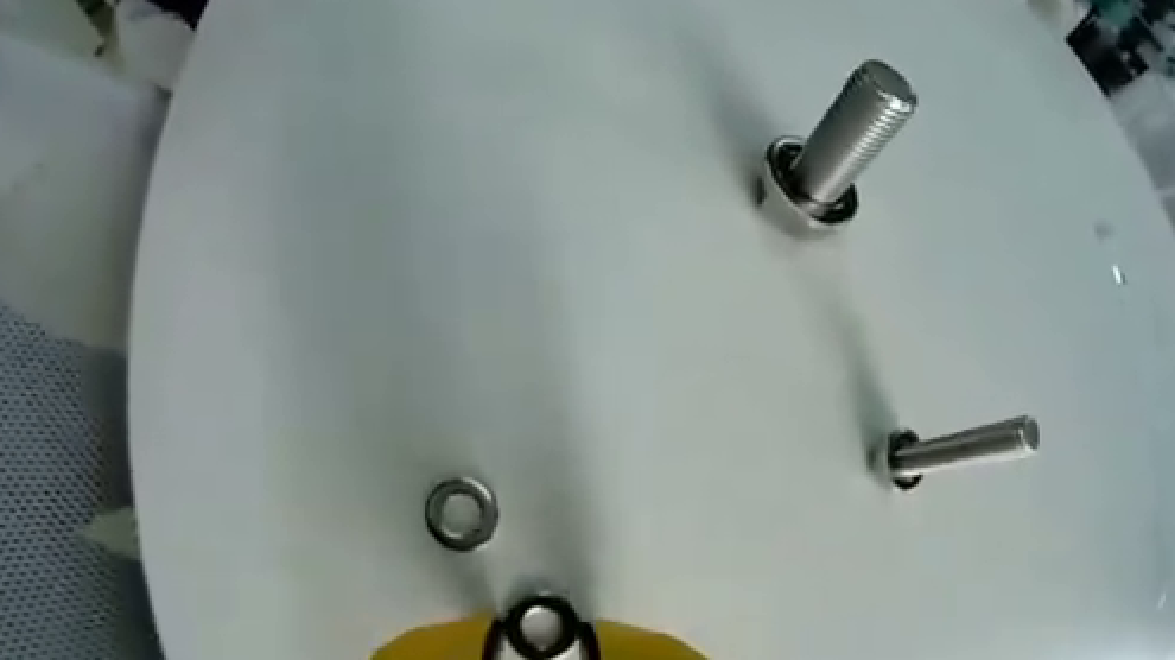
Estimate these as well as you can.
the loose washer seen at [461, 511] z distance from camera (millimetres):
128
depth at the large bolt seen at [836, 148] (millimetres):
106
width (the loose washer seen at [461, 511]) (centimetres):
1.9
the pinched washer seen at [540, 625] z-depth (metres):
0.121
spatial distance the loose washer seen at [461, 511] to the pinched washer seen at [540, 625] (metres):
0.036
